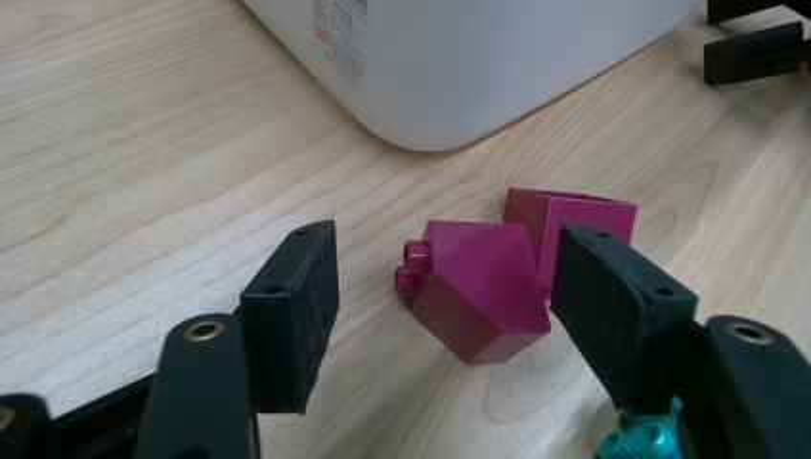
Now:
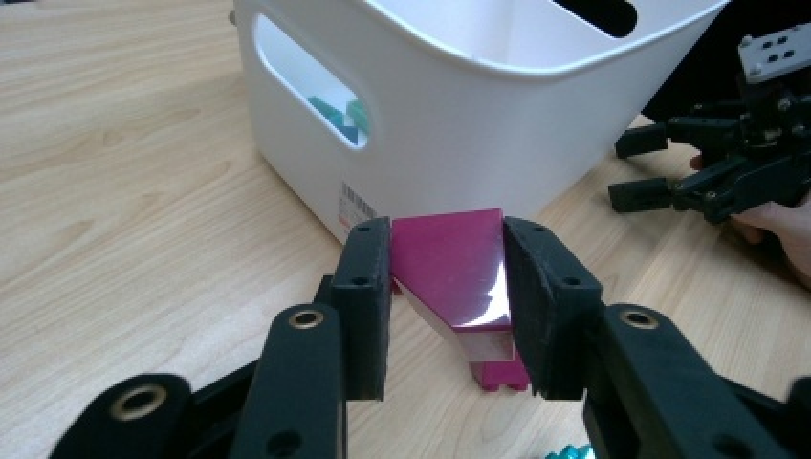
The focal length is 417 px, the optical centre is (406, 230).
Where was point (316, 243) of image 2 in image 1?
[291, 93]
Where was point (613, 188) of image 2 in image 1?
[712, 46]
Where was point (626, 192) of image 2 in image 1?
[733, 48]
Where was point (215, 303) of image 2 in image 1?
[130, 159]
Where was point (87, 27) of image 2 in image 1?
out of view
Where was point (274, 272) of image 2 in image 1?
[225, 125]
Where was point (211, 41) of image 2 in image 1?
out of view
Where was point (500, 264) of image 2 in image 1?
moved
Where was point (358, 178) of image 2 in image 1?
out of view
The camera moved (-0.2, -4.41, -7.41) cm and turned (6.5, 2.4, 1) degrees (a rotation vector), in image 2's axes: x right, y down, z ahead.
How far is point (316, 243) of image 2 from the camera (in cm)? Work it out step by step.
Same point in image 1: (291, 93)
Lens distortion: small
Corrected for the turn = (291, 93) rotated by (-6.5, -2.4, -1) degrees = (274, 145)
Parallax in y = 145 - 243 = -98 px
Pixels from centre = 145 - 230 = -85 px
Depth = (focal length * move down - pixels from centre * move ahead) / parallax = (417 * (-4.41) - (-85) * (-7.41)) / (-98) = (-1838.97 - 629.85) / (-98) = -2468.82 / (-98) = 25.2 cm
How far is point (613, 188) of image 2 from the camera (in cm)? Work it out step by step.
Same point in image 1: (712, 46)
Lens distortion: small
Corrected for the turn = (712, 46) rotated by (-6.5, -2.4, -1) degrees = (671, 100)
Parallax in y = 100 - 188 = -88 px
Pixels from centre = 100 - 230 = -130 px
Depth = (focal length * move down - pixels from centre * move ahead) / parallax = (417 * (-4.41) - (-130) * (-7.41)) / (-88) = (-1838.97 - 963.3) / (-88) = -2802.27 / (-88) = 31.8 cm
